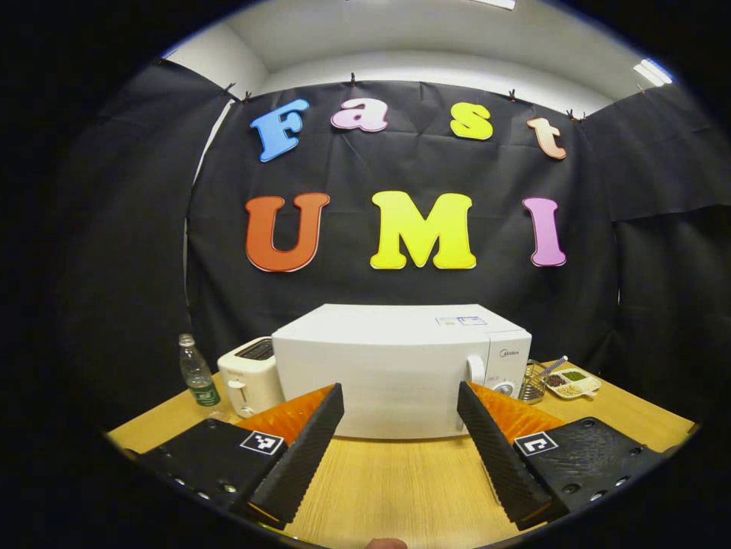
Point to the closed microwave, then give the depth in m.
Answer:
(399, 370), 0.306 m

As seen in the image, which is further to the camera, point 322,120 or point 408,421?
point 322,120

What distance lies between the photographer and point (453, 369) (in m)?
0.297

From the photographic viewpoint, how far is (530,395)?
0.372 m

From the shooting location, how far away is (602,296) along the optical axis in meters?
0.618

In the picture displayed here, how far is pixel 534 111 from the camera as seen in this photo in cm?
68.5

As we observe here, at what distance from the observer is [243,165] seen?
771 millimetres

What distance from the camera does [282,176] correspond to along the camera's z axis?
0.775 meters

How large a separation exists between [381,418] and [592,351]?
953 millimetres

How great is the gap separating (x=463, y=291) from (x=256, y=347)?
0.627m

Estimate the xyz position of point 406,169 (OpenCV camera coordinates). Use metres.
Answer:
(0.127, -0.409, 0.756)

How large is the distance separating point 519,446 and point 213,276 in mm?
895

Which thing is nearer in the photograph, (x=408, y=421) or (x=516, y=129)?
(x=408, y=421)

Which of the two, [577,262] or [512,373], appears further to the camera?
[577,262]

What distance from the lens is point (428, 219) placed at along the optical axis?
2.456 ft

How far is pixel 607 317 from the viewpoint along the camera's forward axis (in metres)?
0.608

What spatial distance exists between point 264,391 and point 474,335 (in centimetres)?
36.9

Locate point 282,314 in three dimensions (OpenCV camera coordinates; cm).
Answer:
(-27.7, 14.5, 75.7)
